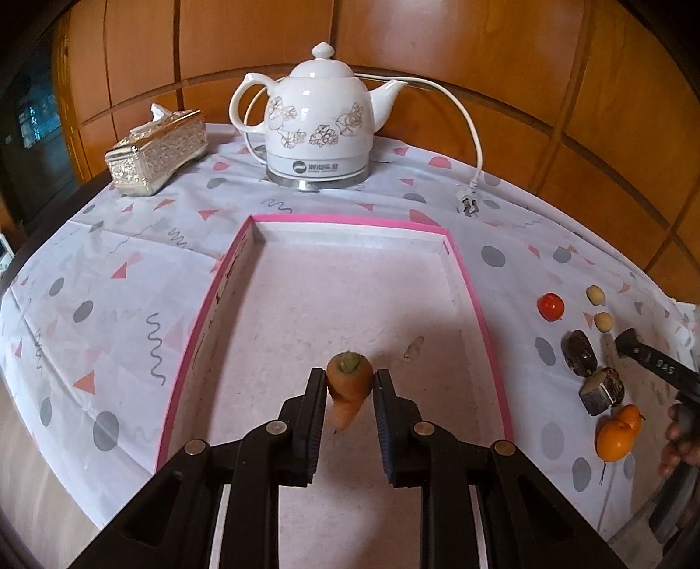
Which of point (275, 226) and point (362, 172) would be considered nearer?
point (275, 226)

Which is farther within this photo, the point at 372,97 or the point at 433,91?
the point at 433,91

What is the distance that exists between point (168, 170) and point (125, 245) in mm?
173

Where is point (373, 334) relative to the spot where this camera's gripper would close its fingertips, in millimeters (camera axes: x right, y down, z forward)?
(18, -14, 59)

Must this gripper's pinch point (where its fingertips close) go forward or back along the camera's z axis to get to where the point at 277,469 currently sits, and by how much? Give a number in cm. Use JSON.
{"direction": "back", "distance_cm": 6.8}

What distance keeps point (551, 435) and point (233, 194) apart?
417mm

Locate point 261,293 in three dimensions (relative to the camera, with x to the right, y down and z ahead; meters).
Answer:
(-0.068, -0.009, 0.205)

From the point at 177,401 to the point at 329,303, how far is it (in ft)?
0.418

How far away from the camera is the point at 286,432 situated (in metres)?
0.073

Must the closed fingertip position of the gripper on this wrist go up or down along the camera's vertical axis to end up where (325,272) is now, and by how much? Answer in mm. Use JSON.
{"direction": "up", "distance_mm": 62}

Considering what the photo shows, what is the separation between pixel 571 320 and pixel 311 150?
36.1 centimetres

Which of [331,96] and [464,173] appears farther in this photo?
[464,173]

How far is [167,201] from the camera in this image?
29.9 centimetres

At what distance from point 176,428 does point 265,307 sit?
110 millimetres

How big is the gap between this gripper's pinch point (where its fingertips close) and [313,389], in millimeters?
35

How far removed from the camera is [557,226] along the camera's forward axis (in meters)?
0.346

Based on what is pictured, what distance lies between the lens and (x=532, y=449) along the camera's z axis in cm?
13.9

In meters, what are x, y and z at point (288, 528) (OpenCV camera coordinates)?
(-0.032, 0.120, 0.105)

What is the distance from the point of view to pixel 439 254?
0.244 meters

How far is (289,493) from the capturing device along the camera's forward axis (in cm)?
11.9

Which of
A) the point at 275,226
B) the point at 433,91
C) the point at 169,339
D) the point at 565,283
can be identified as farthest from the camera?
the point at 433,91

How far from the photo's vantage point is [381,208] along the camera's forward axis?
0.902 feet

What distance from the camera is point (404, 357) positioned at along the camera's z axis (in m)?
0.180

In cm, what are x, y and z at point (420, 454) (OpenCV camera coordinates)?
(2.1, 4.4, 6.8)

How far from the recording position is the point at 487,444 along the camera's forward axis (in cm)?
13.5

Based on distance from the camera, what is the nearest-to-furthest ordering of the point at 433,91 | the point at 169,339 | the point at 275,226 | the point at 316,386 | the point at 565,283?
the point at 316,386 → the point at 169,339 → the point at 275,226 → the point at 565,283 → the point at 433,91

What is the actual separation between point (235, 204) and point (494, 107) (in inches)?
16.13
